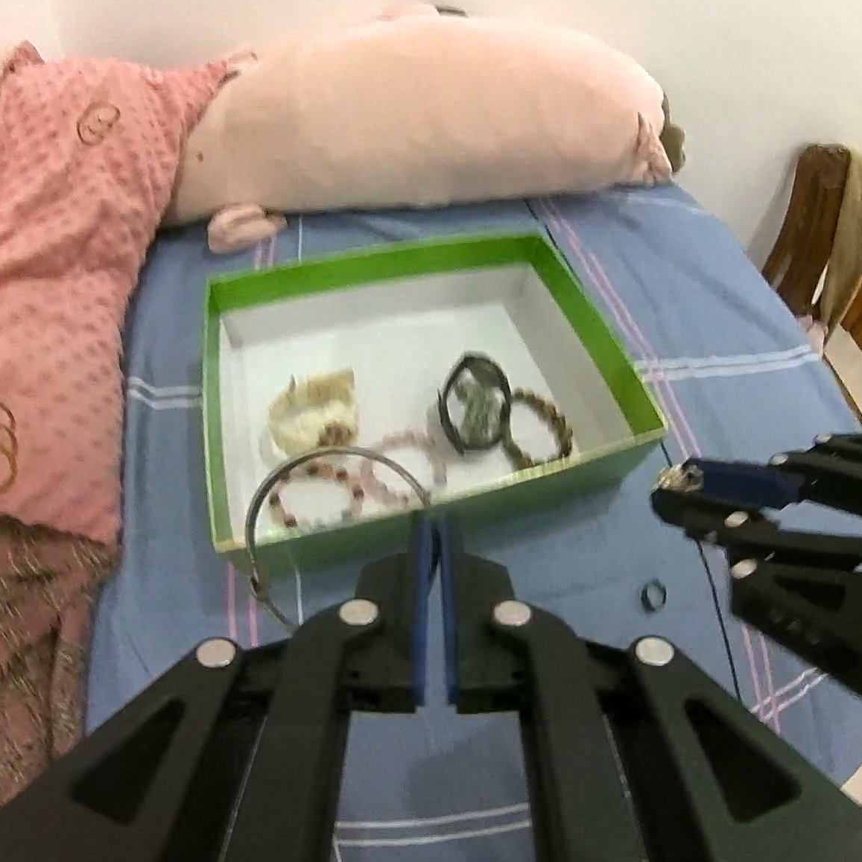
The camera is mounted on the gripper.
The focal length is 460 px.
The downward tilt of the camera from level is 60°.
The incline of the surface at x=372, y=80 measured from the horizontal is 38°.
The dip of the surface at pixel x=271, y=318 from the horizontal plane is 86°.
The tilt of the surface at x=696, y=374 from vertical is 90°.
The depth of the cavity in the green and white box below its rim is 7.0 cm.
